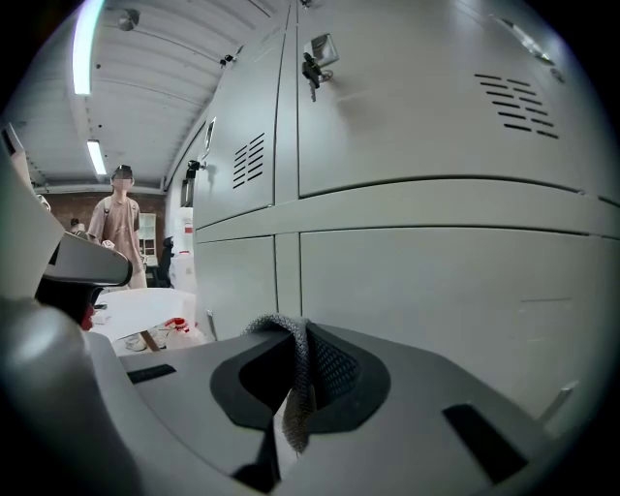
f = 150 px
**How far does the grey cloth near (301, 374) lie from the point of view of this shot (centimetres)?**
8.7 centimetres.

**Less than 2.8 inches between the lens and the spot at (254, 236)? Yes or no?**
no

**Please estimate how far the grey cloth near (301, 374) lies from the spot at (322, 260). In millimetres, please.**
Just about 88 millimetres.

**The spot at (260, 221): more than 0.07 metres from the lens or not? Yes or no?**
yes

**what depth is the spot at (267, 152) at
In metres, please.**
The spot at (267, 152) sits about 0.144 metres away.

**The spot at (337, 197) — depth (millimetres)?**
Close to 107 millimetres.

